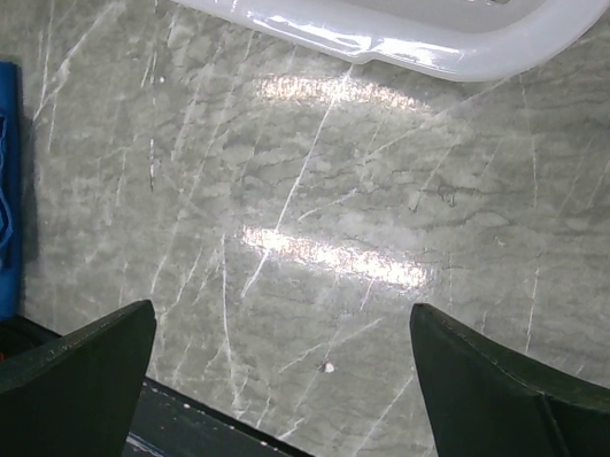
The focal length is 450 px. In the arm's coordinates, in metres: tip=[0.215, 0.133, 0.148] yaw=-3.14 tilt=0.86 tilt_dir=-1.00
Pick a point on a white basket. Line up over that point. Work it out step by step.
White basket: at (449, 30)
Spot straight below the gripper: (414, 250)
Error right in the picture: about 0.040 m
Error up in the picture: about 0.089 m
Picture right, in the arm's axes = (cos(yaw), sin(yaw)) = (cos(-3.14), sin(-3.14)) = (-1.000, -0.002)
Picture up, in the arm's axes = (-sin(yaw), cos(yaw)) = (0.002, -1.000)
Move = error right * picture right + error up * picture up = 0.040 * (-1.000, -0.002) + 0.089 * (0.002, -1.000) = (-0.040, -0.089) m
Target = tip + move = (0.215, 0.133) + (-0.040, -0.089) = (0.175, 0.044) m
Length of the move = sqrt((-0.040)^2 + (-0.089)^2) = 0.098 m
Lined up already (within 0.02 m)? 0.098 >= 0.02, so no
